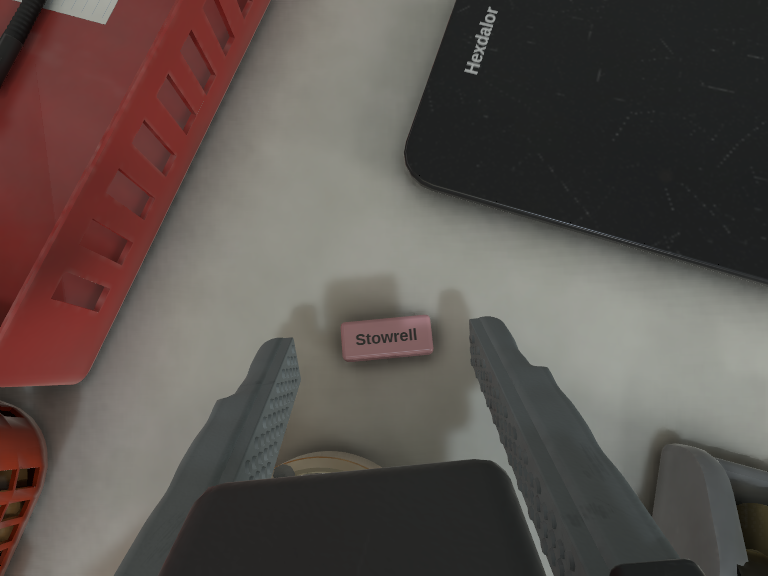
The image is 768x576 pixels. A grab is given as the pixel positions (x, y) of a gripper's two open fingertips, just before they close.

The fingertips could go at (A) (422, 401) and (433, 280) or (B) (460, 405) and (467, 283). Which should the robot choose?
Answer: A

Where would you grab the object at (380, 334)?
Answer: [[385, 299], [389, 383]]

